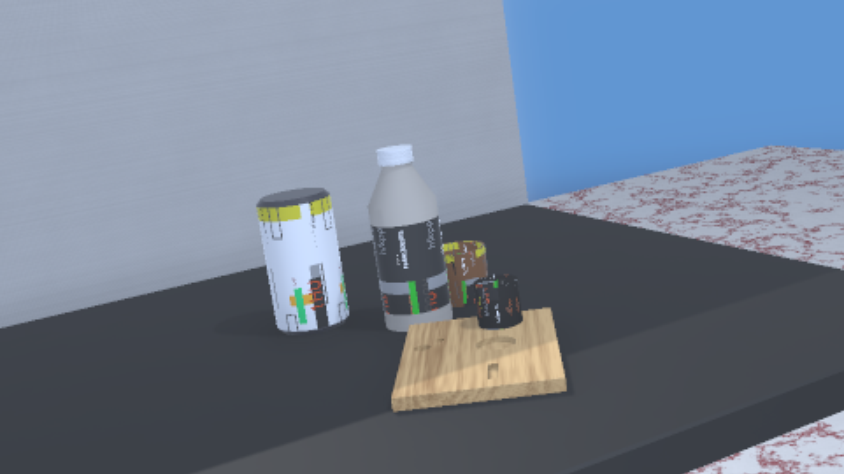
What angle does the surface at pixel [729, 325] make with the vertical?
90°
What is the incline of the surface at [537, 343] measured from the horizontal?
0°
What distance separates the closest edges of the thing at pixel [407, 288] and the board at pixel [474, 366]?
1.1 cm
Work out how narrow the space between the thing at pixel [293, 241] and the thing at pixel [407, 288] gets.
4.1 cm
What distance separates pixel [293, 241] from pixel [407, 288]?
11.0 cm
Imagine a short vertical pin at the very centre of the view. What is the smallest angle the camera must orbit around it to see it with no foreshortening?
12°
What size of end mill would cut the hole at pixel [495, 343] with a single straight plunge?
3.1 cm
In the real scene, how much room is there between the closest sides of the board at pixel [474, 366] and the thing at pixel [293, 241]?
8.5 cm
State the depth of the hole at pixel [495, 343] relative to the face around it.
0.5 cm
